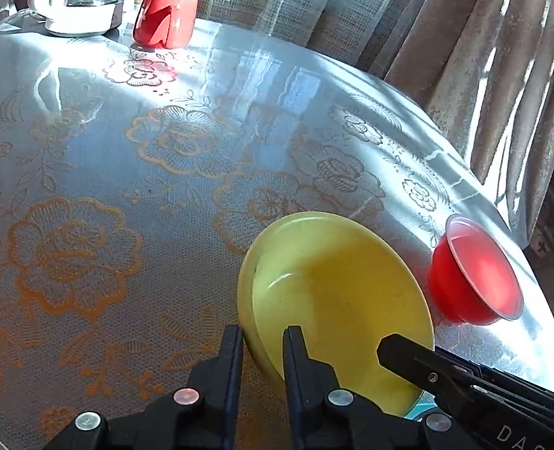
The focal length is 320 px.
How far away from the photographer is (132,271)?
177 mm

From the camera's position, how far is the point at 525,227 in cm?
116.2

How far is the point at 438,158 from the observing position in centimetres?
52.1

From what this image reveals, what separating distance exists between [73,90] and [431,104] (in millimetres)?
969

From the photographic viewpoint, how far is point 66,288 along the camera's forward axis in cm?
15.2

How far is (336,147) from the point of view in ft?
1.23

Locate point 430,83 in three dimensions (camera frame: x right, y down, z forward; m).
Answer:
(0.483, -0.451, 0.864)

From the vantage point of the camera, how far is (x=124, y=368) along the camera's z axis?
0.14m

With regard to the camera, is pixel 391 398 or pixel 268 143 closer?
pixel 391 398

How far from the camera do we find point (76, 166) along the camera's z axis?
210 mm

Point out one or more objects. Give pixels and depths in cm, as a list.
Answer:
- yellow bowl (342,293): 19.8 cm
- round table (54,178): 19.5 cm

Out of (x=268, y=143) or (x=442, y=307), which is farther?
(x=268, y=143)

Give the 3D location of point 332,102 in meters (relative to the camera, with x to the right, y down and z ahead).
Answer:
(0.088, -0.192, 0.476)

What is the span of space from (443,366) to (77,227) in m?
0.22

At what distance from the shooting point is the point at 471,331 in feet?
0.86

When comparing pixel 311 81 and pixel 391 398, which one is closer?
pixel 391 398

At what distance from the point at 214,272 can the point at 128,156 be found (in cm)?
12.4

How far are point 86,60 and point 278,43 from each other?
425mm
